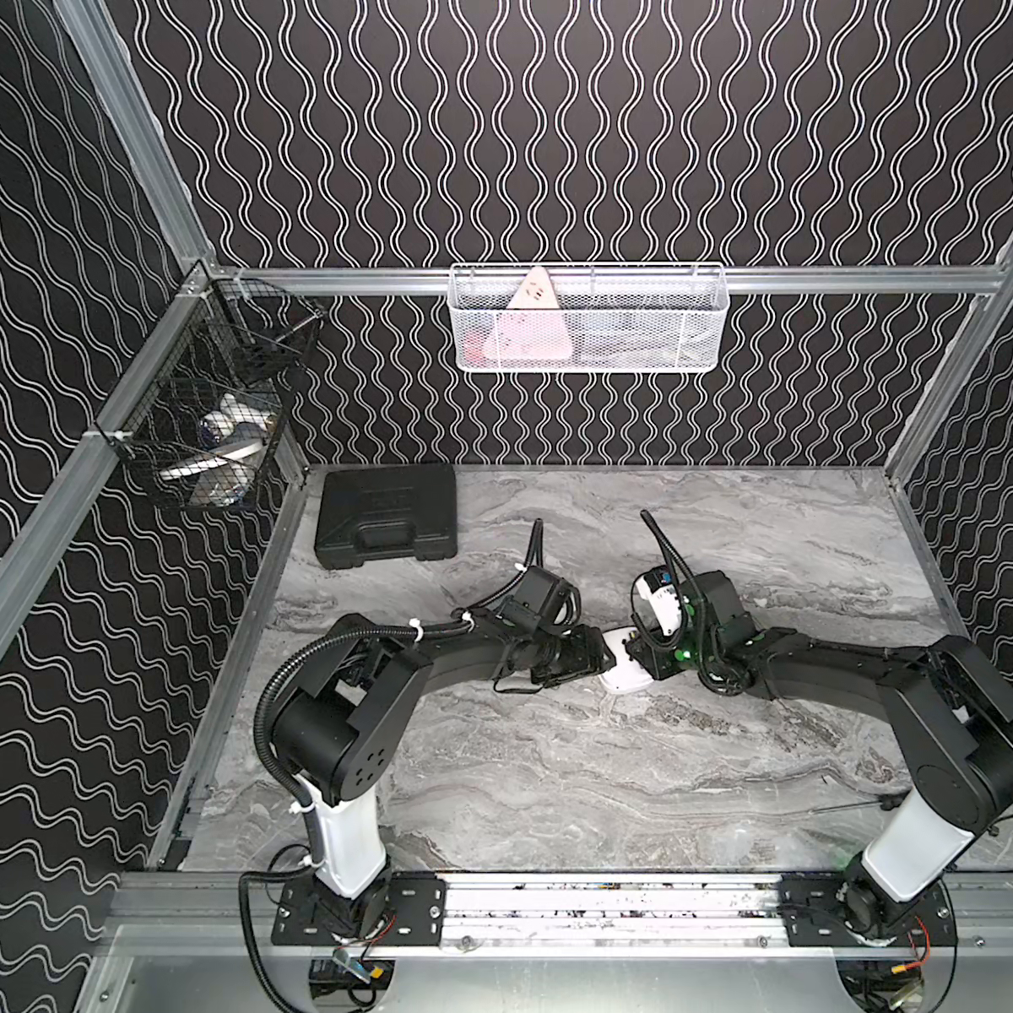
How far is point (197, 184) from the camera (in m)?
0.868
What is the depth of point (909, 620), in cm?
101.8
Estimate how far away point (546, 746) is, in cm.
89.1
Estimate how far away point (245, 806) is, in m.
0.841
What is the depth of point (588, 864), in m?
0.796
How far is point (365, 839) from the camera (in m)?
0.612
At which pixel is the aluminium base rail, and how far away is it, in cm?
(144, 914), 77.0 cm
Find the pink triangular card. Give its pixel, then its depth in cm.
(532, 327), 88.2 cm
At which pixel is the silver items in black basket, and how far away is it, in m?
(230, 436), 0.877 m
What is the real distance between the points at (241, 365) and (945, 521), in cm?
119.9
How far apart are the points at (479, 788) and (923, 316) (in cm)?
99.9
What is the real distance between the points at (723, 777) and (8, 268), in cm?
99.7
